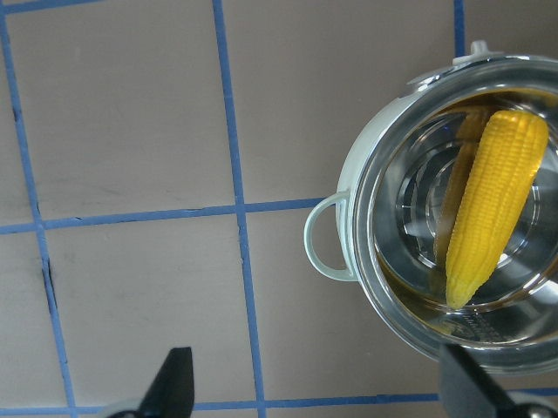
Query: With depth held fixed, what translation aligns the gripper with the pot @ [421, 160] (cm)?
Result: right 12.0 centimeters, then up 8.1 centimeters
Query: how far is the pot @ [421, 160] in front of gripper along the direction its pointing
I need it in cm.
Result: 23.1 centimeters
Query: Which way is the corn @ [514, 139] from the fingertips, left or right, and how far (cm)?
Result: right 17.6 centimeters
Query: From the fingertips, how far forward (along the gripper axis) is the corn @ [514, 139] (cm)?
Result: 17.5 centimeters
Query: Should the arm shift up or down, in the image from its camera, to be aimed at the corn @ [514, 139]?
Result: up
